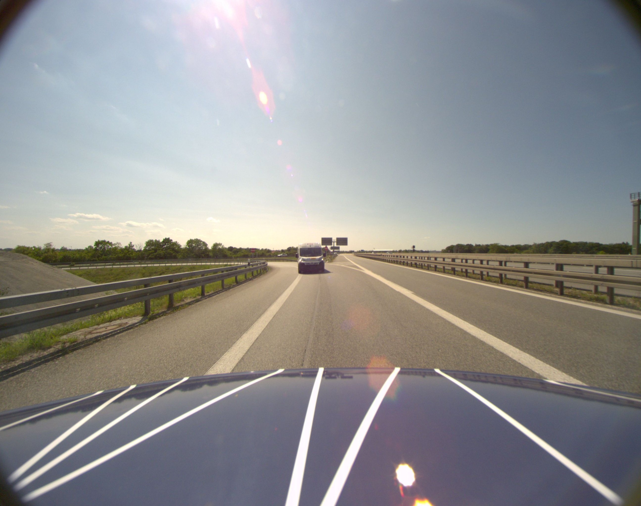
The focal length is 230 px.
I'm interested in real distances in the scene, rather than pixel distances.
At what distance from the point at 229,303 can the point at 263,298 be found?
119 cm

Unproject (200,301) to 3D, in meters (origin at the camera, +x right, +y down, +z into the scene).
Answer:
(-4.58, 1.73, 8.48)

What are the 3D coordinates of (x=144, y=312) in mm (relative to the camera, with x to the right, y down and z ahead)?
(-5401, 1745, 6837)

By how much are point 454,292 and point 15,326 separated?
1087 centimetres

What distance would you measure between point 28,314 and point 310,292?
7201 mm

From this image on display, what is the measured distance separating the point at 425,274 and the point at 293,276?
30.2ft

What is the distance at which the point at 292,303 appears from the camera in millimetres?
7438

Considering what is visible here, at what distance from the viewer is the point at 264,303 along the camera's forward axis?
25.1 feet

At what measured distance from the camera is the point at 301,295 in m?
8.77

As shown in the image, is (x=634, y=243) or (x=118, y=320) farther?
(x=634, y=243)

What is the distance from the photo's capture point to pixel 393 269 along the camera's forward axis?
1934 centimetres

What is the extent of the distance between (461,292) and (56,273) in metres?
51.6

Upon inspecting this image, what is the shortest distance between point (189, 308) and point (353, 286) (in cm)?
672

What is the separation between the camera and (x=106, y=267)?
65.9m

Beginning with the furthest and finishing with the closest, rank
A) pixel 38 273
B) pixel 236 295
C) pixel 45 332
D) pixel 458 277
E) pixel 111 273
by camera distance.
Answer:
1. pixel 111 273
2. pixel 38 273
3. pixel 458 277
4. pixel 236 295
5. pixel 45 332

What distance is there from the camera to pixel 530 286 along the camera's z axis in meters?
10.3

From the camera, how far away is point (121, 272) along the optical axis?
205 feet

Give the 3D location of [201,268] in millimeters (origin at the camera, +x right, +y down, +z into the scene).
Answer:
(-29527, 3129, 55508)

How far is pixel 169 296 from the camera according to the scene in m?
6.58

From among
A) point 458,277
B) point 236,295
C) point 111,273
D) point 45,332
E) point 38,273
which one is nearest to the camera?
point 45,332

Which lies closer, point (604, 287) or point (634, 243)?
point (604, 287)

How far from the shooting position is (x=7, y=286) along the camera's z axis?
26333 mm

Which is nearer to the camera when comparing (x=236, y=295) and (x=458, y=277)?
(x=236, y=295)
